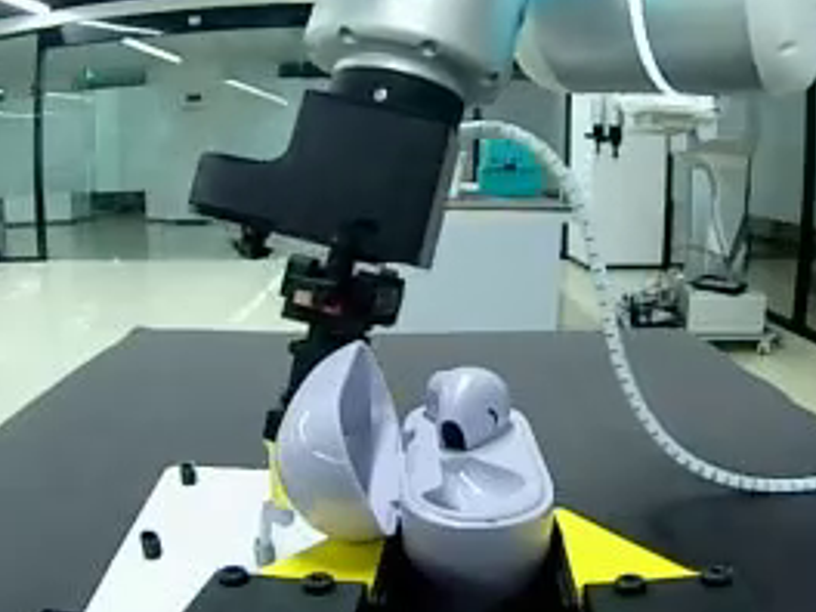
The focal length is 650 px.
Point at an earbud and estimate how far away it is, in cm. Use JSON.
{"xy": [468, 400], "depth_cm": 12.1}
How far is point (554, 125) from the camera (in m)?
4.786
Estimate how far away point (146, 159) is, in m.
4.784
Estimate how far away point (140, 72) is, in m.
4.732
